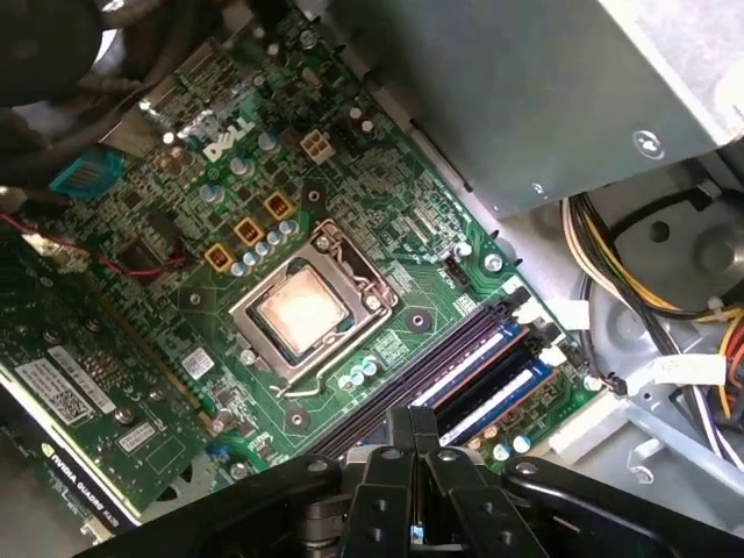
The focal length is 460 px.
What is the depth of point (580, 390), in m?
0.21
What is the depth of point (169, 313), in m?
0.22
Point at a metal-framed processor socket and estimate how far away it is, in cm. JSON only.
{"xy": [305, 317], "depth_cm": 21.1}
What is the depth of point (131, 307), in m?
0.22
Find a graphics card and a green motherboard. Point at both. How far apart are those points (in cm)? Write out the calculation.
Graphics card: at (81, 396), depth ≈ 16.4 cm
Green motherboard: at (384, 227), depth ≈ 21.2 cm
Offset in the image plane ≈ 12.9 cm
Depth offset = 21.2 - 16.4 = 4.8 cm
Total distance = √(offset in the image plane² + depth offset²) = √(12.9² + 4.8²) = 13.8 cm
